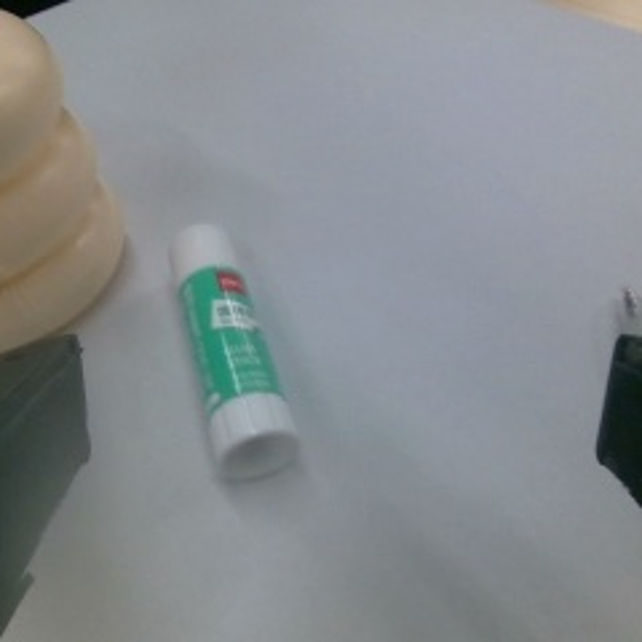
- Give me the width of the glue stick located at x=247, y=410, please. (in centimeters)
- 2.1cm.
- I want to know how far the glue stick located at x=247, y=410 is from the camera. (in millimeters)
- 167mm.
